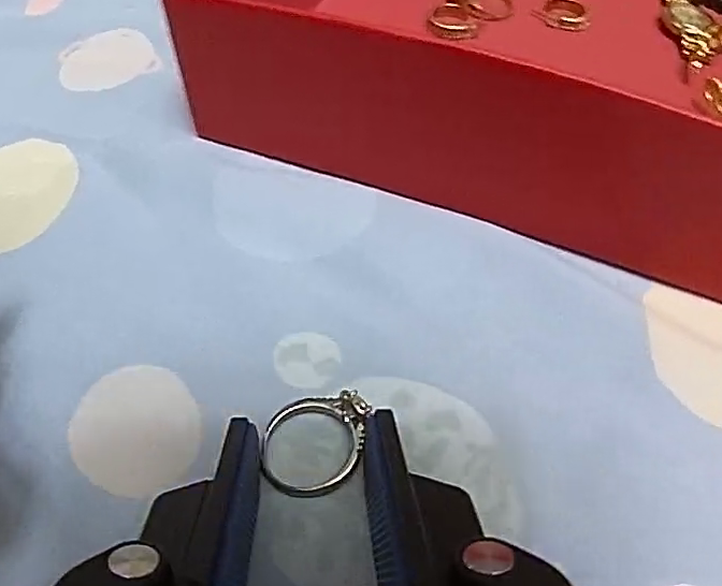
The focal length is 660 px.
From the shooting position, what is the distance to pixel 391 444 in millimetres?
113

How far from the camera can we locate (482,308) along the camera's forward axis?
14.9cm

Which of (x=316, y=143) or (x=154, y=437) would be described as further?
(x=316, y=143)

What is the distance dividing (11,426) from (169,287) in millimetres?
50

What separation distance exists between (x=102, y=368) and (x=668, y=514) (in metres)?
0.126

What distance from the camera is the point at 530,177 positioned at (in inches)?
5.70

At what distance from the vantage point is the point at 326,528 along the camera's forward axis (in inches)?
4.75

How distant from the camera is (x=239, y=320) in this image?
14.8 cm

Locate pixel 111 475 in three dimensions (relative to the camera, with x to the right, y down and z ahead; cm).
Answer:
(-5.1, 3.8, 12.6)

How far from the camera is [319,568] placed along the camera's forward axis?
116mm

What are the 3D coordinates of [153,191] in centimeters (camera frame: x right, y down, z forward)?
(-5.6, -2.7, 17.2)

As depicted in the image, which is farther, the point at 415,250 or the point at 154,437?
the point at 415,250

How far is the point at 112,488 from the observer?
124 millimetres

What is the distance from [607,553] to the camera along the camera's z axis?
0.116m

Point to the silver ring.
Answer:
[311,448]

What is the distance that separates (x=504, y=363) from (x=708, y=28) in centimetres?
16.2

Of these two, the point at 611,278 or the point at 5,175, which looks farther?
the point at 5,175

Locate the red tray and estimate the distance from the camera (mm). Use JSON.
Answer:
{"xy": [577, 201], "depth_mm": 144}

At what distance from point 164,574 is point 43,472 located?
6.5cm
